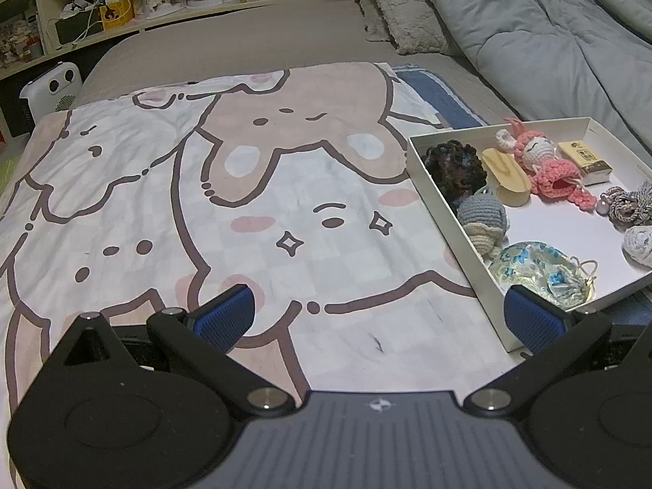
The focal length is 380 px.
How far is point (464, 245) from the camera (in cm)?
34.4
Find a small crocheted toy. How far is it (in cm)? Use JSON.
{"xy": [482, 217], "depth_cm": 35.7}
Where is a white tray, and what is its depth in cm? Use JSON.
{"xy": [587, 236], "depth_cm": 40.0}
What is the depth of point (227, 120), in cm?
54.2
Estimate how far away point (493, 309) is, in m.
0.311
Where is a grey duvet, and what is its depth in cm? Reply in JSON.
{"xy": [561, 36], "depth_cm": 65.1}
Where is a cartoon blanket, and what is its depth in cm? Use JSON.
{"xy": [152, 199], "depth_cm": 40.8}
